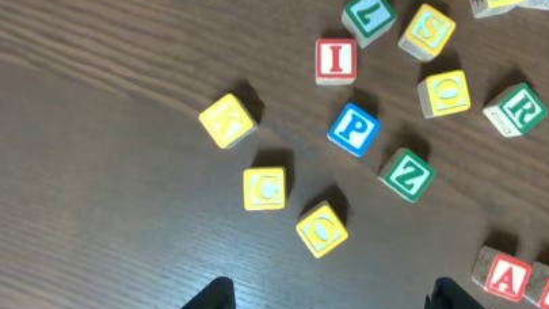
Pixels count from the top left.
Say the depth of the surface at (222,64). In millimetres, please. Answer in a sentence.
The surface at (222,64) has a depth from the camera of 362 millimetres.
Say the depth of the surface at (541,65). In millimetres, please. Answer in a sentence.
The surface at (541,65) has a depth from the camera of 339 millimetres.
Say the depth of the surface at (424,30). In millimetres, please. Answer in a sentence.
The surface at (424,30) has a depth from the camera of 318 millimetres.
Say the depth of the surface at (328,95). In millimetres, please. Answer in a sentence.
The surface at (328,95) has a depth from the camera of 355 millimetres.
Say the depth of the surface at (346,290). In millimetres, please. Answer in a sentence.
The surface at (346,290) has a depth from the camera of 355 millimetres.
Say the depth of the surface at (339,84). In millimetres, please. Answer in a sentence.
The surface at (339,84) has a depth from the camera of 342 millimetres.
